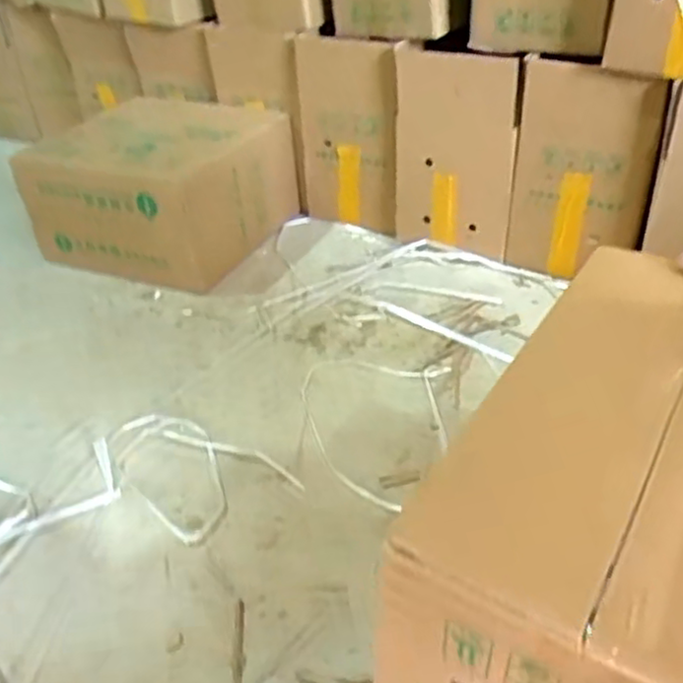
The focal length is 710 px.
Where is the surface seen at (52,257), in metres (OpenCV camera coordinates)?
(-0.517, -0.150, 1.274)

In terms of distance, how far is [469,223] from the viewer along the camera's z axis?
1203 mm

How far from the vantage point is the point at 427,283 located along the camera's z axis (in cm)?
116.5

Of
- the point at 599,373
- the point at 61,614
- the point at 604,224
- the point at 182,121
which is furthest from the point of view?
the point at 182,121

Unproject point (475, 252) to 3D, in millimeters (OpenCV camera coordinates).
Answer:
(230, -152, 1224)

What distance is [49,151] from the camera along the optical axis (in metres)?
1.179

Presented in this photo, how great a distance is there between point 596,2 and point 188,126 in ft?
2.146

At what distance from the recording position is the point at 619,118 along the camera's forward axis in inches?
40.12

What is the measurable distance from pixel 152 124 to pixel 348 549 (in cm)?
81.4

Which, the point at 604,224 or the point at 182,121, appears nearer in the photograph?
the point at 604,224

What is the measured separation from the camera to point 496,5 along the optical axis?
3.342 feet

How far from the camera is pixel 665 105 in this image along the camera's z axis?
95.3 cm

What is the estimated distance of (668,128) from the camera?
956 mm

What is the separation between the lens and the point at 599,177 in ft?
3.418

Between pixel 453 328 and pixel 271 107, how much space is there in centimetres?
55.6

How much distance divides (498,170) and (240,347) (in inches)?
19.56

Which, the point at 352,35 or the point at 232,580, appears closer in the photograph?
the point at 232,580

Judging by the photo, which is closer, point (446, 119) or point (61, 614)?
point (61, 614)

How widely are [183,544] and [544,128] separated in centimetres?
76.9

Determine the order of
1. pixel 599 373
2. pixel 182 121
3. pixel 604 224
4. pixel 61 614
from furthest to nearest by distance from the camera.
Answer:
pixel 182 121 → pixel 604 224 → pixel 61 614 → pixel 599 373

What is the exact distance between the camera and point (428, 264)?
121.1 cm

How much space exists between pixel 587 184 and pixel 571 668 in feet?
2.861

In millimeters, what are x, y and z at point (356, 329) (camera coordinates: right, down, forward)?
(22, -18, 1068)
